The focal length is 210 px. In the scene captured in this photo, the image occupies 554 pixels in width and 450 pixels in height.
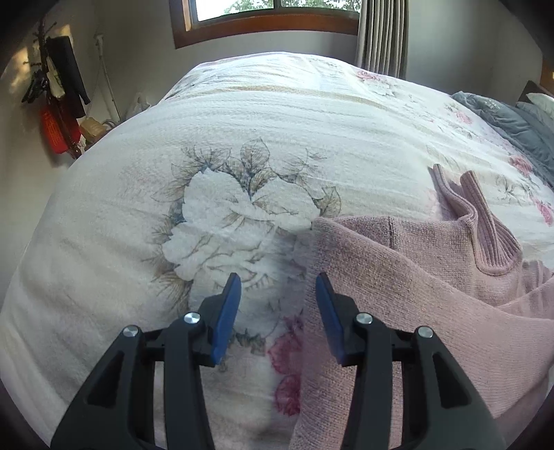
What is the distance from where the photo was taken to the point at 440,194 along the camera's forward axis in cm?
20.7

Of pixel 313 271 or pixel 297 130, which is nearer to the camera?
pixel 313 271

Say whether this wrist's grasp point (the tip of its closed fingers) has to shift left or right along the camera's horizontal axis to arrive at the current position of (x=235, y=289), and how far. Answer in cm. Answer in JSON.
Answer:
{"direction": "left", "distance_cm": 2.3}

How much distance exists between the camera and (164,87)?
135.6 cm

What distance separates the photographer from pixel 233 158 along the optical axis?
0.21 metres

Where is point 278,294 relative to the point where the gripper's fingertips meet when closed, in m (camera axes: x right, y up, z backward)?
(0.000, -0.011, -0.011)

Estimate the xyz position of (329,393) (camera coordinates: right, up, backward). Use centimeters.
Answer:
(2.9, -9.4, -9.1)

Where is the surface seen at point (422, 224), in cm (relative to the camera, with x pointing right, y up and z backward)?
(12.3, 0.3, -15.3)

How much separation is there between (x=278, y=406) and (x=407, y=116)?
0.50 m

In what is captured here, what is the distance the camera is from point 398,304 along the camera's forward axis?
0.11 metres

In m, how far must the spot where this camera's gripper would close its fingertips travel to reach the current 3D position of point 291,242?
0.04

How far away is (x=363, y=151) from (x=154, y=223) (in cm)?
23.8

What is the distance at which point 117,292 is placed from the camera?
12.7 cm

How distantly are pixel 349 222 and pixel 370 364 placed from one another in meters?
0.12

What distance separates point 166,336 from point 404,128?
40.9 cm

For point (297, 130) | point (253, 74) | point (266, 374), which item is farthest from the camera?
point (253, 74)

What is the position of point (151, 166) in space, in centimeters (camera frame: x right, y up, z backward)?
(-14.3, 6.9, -20.2)

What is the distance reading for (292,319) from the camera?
133mm

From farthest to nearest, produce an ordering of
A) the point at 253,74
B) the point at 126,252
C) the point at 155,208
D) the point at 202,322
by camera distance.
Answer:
1. the point at 253,74
2. the point at 155,208
3. the point at 126,252
4. the point at 202,322

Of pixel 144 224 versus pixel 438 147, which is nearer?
pixel 144 224

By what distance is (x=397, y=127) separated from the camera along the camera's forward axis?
285mm

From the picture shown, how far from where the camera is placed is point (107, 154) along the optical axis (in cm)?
22.4

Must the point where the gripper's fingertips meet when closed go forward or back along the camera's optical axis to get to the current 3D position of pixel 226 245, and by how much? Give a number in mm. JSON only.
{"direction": "forward", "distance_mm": 26}

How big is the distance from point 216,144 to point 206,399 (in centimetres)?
24.2

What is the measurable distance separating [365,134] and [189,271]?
27.2 cm

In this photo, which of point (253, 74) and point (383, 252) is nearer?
point (383, 252)

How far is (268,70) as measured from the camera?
1.568ft
